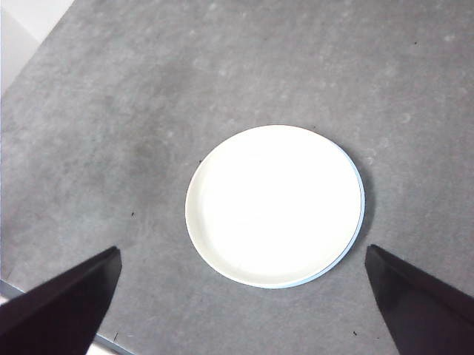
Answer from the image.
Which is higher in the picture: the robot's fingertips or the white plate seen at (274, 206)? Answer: the white plate seen at (274, 206)
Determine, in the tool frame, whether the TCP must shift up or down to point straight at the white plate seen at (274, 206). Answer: down
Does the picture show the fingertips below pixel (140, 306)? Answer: no
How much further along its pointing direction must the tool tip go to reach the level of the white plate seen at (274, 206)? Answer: 26.3 cm
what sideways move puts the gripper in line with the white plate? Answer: 3.8 cm right
